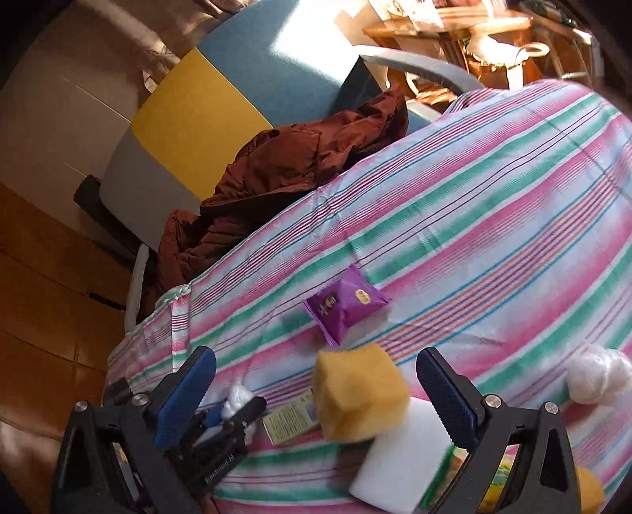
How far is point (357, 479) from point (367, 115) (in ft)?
1.72

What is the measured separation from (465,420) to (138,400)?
114 mm

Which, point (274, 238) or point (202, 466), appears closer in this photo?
point (202, 466)

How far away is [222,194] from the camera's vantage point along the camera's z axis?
1.429 feet

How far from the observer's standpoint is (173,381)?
0.08m

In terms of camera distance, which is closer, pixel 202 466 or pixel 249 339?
pixel 202 466

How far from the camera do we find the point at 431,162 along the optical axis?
0.23m

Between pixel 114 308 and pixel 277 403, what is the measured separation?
1.37m

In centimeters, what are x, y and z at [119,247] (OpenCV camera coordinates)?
(-123.0, -18.6, 116.2)

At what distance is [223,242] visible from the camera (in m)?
0.46

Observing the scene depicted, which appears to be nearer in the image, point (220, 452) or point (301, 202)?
point (220, 452)

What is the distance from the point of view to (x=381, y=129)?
356 millimetres

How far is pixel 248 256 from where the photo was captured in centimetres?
34.1

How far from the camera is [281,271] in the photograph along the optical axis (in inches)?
11.62

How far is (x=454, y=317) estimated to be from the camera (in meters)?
0.17

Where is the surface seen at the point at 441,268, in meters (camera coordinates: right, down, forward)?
(0.110, -0.007, 0.191)

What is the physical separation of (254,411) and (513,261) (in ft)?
0.91

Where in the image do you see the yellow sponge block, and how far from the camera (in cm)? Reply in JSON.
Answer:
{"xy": [360, 394], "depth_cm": 13.0}
